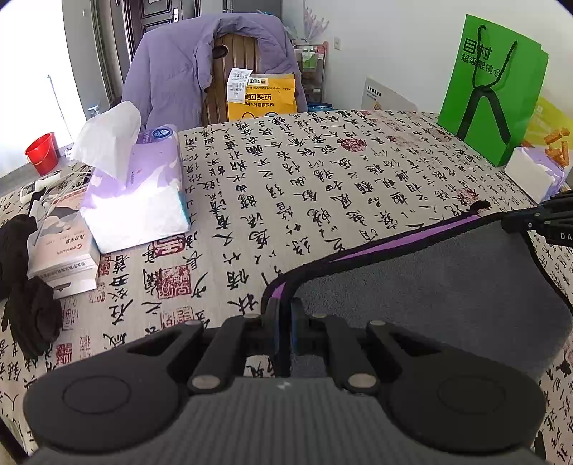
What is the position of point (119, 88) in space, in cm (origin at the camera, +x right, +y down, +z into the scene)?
(-227.1, -205.9, 274.2)

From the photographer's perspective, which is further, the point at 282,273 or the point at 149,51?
the point at 149,51

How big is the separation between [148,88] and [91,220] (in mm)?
623

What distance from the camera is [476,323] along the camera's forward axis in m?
0.171

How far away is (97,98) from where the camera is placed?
1993 mm

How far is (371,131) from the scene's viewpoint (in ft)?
1.350

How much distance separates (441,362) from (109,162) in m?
0.245

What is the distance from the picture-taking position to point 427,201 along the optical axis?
0.296m

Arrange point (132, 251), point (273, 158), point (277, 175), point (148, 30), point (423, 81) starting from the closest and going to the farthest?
point (132, 251) < point (277, 175) < point (273, 158) < point (423, 81) < point (148, 30)

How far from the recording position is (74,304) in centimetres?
19.2

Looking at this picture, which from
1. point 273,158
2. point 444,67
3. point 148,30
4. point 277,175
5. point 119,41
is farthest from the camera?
point 148,30

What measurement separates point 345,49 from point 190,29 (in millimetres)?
1154

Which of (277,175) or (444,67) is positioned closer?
(277,175)

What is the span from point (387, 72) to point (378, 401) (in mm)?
1421

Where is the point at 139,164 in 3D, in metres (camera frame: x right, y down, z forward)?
(-0.134, -0.068, 0.216)

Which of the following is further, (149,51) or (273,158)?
(149,51)

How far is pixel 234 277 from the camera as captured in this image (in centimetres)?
22.3

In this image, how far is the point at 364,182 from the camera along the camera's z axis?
0.313 metres

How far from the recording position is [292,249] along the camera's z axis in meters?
0.244

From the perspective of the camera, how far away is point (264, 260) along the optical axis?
9.27 inches

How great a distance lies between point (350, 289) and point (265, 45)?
737 millimetres

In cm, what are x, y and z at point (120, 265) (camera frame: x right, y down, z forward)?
(-16.0, 2.7, 22.5)

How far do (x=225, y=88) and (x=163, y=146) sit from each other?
581 mm
